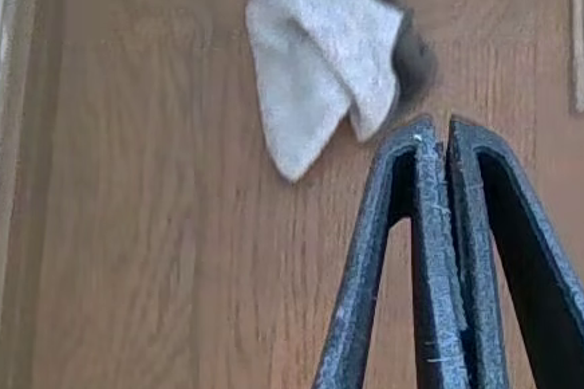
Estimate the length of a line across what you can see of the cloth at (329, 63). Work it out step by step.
Actual size: about 10.2 cm
Edge pixels: (256, 75), (392, 53)
Size in pixels = sqrt((392 - 256)^2 + (75 - 53)^2) = 138 px
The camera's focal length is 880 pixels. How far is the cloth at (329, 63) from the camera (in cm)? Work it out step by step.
Depth = focal length * actual size / size in pixels = 880 * 10.2 / 138 = 65.0 cm
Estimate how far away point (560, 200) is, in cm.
66.2
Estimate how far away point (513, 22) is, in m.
0.683
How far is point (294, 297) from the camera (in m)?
0.653
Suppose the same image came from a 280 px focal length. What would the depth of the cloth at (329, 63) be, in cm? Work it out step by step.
Depth = focal length * actual size / size in pixels = 280 * 10.2 / 138 = 20.7 cm
